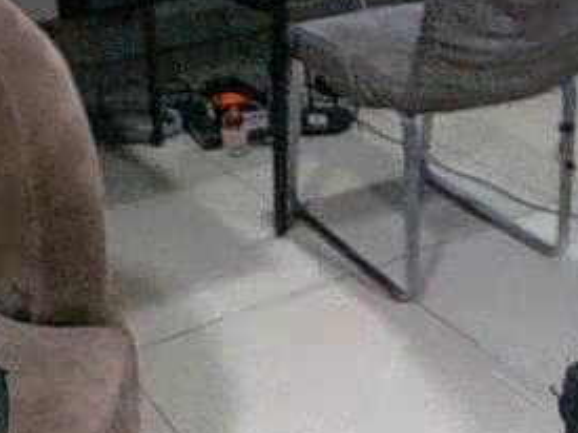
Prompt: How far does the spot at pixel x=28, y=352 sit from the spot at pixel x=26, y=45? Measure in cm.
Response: ~32.2 cm

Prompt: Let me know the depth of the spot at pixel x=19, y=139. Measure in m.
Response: Somewhere near 0.851 m.

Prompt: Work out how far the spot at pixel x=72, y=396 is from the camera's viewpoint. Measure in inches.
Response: Roughly 31.6 in from the viewpoint.

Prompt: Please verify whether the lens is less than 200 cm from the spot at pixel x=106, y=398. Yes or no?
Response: Yes

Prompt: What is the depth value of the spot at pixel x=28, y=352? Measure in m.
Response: It's about 0.853 m away.

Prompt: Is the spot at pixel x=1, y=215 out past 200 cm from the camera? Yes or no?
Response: No

